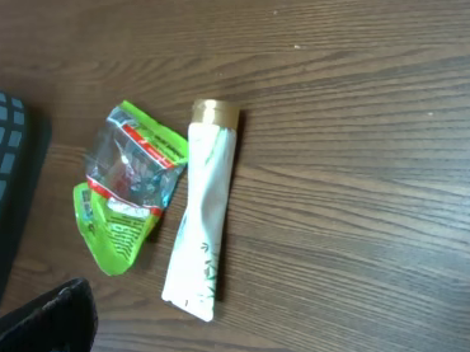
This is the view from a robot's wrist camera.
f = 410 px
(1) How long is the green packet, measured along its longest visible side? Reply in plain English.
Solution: A ruler laid along the green packet would read about 157 millimetres.
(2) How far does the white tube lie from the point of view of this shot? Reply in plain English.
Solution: The distance between the lens and the white tube is 401 millimetres.
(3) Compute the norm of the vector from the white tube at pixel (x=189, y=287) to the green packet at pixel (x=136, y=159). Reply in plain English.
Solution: The white tube at pixel (x=189, y=287) and the green packet at pixel (x=136, y=159) are 156 millimetres apart.
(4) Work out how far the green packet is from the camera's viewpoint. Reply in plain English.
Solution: From the lens, the green packet is about 459 millimetres away.
